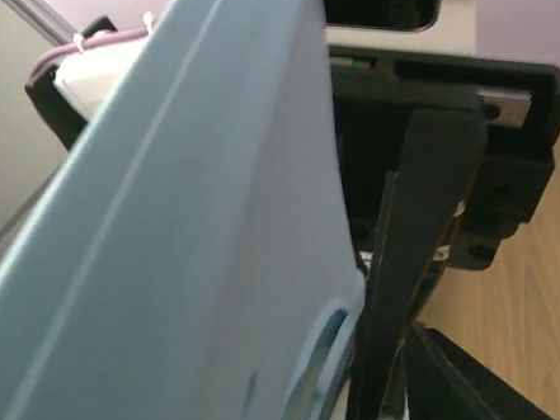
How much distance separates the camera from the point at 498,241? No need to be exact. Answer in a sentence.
The distance between the lens and the point at 498,241 is 16 cm.
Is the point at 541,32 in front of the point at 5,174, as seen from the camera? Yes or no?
yes
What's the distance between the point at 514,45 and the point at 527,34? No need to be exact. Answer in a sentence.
In the real scene, the point at 514,45 and the point at 527,34 are separated by 2 cm, point to point.
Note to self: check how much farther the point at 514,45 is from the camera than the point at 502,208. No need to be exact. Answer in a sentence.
The point at 514,45 sits deeper in the scene than the point at 502,208, by 45 cm.
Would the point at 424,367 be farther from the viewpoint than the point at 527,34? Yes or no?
no
